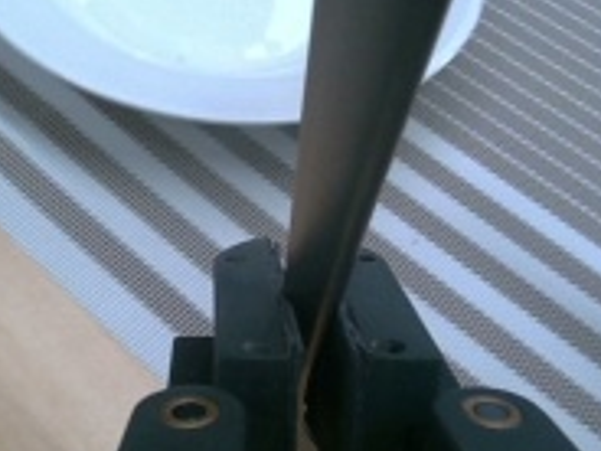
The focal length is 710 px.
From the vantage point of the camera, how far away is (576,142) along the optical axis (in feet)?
1.01

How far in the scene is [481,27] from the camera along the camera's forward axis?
0.34 m

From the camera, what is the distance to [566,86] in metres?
0.33

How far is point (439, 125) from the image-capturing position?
298mm

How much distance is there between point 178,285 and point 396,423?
6.42 inches

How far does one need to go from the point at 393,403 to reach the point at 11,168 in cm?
20.8

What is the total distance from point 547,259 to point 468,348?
52mm

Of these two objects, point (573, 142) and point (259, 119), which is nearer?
point (259, 119)

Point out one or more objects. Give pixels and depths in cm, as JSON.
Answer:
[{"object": "striped placemat", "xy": [556, 142], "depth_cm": 30.5}, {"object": "metal fork", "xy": [380, 34], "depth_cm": 5.5}]

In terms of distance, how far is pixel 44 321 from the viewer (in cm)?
21.7

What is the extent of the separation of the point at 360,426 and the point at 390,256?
18.0 centimetres

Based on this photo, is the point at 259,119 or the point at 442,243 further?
the point at 442,243

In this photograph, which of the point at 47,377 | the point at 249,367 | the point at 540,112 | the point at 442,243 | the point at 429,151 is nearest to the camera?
the point at 249,367

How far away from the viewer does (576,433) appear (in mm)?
232

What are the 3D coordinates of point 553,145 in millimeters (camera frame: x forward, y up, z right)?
(304, 32, 103)

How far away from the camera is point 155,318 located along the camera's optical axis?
22.5 centimetres

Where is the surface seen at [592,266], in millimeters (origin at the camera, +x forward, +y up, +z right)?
(271, -15, 106)

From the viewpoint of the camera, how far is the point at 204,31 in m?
0.30
